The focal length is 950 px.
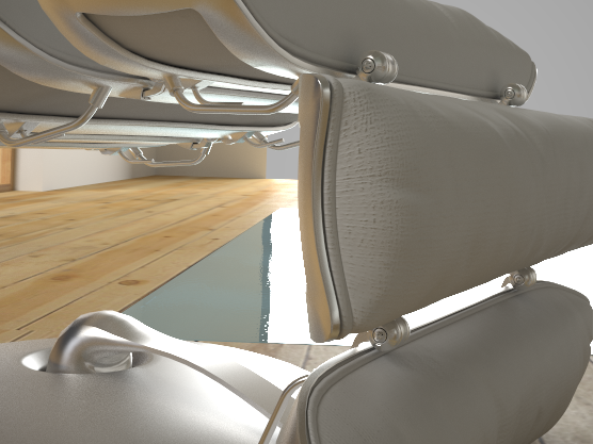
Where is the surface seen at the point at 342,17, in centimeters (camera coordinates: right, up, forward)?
(3, 12, 56)

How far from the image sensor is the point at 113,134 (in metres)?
0.86

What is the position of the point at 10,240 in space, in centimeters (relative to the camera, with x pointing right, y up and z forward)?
(-70, -4, 238)

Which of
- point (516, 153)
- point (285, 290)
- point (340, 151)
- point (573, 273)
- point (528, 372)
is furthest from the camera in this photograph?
point (573, 273)

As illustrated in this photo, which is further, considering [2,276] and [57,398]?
[2,276]

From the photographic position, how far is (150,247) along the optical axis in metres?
2.30

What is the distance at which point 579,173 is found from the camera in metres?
0.69

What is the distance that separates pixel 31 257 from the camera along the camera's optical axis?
2.07 metres

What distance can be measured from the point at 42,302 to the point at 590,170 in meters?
1.04

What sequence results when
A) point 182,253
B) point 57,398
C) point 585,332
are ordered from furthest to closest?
point 182,253 > point 585,332 > point 57,398

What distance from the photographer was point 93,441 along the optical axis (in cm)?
71

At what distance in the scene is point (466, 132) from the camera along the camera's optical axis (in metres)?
0.50

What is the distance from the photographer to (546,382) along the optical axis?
2.40 ft

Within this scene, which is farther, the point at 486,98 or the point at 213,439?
the point at 486,98

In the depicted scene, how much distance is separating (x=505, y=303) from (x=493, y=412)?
0.17m

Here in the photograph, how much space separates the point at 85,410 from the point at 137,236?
1795mm

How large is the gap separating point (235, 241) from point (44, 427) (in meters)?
1.76

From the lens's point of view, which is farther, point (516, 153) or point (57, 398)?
point (57, 398)

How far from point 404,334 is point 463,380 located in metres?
0.07

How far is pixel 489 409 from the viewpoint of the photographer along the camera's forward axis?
2.04 feet

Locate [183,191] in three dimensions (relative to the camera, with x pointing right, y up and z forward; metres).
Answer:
(-0.54, 0.15, 4.64)

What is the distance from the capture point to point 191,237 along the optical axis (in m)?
2.53

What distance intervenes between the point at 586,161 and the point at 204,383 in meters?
0.37
